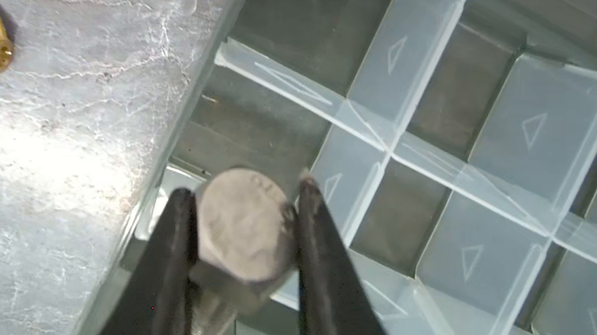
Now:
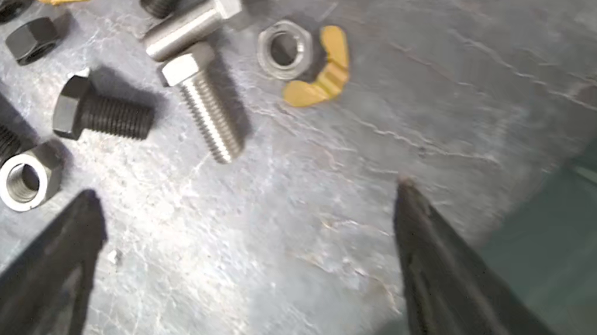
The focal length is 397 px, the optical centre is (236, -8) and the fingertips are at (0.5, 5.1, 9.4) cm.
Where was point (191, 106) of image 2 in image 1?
out of view
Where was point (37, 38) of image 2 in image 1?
out of view
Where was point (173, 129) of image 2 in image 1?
out of view
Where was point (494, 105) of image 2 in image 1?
[152, 10]
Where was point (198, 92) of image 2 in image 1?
out of view
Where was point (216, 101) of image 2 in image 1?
out of view
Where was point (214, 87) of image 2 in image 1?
out of view
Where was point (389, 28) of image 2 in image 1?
out of view
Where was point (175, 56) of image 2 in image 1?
out of view
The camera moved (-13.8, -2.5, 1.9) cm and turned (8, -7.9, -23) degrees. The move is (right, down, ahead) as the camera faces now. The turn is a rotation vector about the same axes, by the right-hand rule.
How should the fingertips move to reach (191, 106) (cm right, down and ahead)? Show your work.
In image 1: out of view, so can't triangulate
Depth ≈ 17.7 cm
Right of the camera ≈ -2.0 cm
Down from the camera ≈ 4.8 cm
Offset = (right, down, depth) - fingertips = (-2.0, 4.8, 17.7) - (0.5, 5.1, 9.4) = (-2.5, -0.3, 8.3) cm
Between the fingers? no
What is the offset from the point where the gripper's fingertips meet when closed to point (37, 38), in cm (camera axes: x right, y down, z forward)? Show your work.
In image 1: out of view, so can't triangulate
Depth ≈ 17.9 cm
Right of the camera = (x - centre x) * depth / focal length = (37 - 236) * 17.9 / 397 = -9.0 cm
Down from the camera = (y - centre y) * depth / focal length = (38 - (-8)) * 17.9 / 397 = 2.1 cm
Offset = (right, down, depth) - fingertips = (-9.0, 2.1, 17.9) - (0.5, 5.1, 9.4) = (-9.5, -3.0, 8.5) cm
Between the fingers? no
